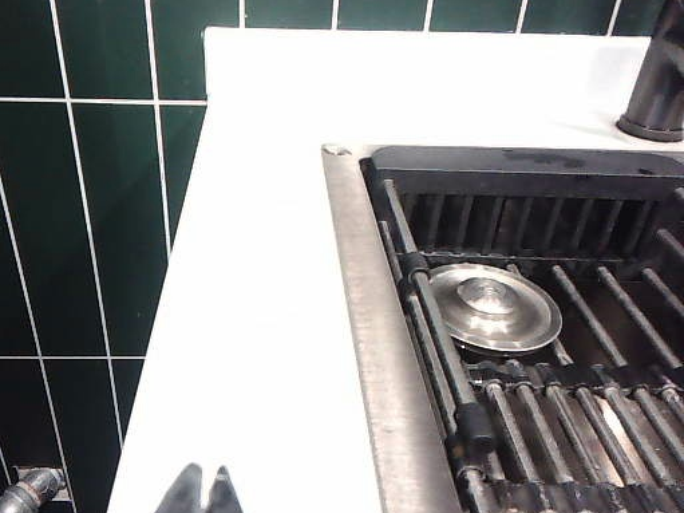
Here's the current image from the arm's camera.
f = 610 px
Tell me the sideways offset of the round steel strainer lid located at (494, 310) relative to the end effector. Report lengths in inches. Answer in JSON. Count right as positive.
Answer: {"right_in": 5.6}
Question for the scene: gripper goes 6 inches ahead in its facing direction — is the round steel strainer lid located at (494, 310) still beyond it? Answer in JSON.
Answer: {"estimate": true}
